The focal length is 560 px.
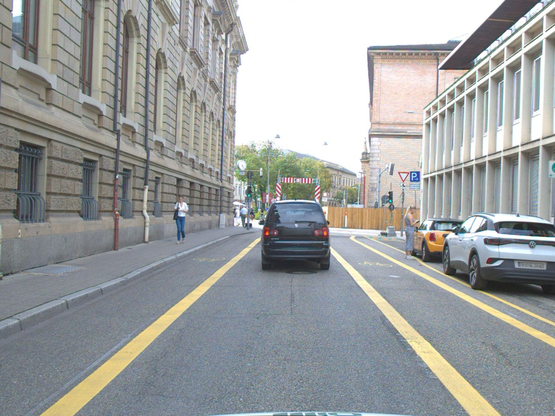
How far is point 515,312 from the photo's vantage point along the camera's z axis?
9.31 m

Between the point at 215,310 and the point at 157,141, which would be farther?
the point at 157,141

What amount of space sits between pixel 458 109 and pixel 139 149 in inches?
768

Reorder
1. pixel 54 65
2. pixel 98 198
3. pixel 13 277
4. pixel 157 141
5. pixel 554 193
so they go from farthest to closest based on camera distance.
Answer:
pixel 157 141
pixel 554 193
pixel 98 198
pixel 54 65
pixel 13 277

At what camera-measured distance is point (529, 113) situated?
866 inches

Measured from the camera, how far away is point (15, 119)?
437 inches

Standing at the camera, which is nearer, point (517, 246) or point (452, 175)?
point (517, 246)

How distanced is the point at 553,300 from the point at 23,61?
11.5 metres

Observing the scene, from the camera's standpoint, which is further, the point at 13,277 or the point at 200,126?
the point at 200,126

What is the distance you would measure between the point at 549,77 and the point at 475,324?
1524 centimetres

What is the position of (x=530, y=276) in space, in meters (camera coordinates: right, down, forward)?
(5.13, 1.33, 11.25)

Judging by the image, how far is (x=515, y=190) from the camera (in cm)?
2362

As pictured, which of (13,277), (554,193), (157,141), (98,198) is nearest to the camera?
(13,277)

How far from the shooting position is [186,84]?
28.5 meters

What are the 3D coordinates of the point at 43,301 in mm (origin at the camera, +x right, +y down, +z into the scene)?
(-3545, 1358, 8581)

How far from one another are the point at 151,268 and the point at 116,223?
4.20 meters

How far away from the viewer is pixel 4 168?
35.2 ft

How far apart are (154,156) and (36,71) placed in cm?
1022

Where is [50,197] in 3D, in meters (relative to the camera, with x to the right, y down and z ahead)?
(-5.21, -0.23, 12.94)

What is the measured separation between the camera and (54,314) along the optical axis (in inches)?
325

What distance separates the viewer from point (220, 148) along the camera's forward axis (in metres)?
41.7

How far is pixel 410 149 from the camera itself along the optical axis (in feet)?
193

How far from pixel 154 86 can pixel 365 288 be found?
46.5 feet
